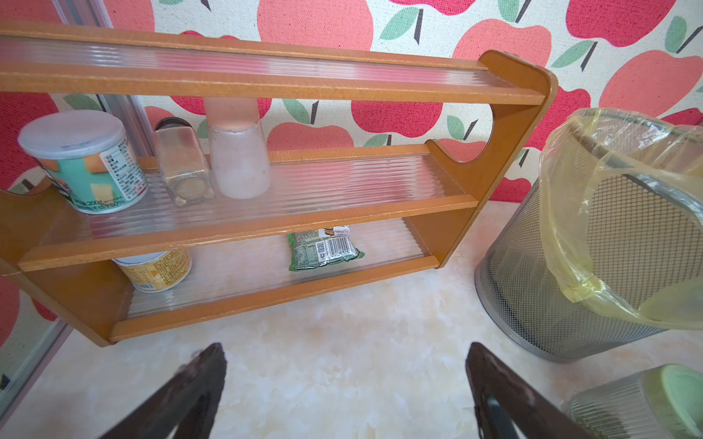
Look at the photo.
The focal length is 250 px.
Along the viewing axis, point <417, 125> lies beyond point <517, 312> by 0.132 metres.
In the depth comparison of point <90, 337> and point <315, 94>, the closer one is point <315, 94>.
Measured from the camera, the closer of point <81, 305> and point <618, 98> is point <81, 305>.
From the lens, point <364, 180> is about 0.348 metres away.
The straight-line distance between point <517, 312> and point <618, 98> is 0.502 metres.
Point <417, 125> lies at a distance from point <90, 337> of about 0.578 metres.
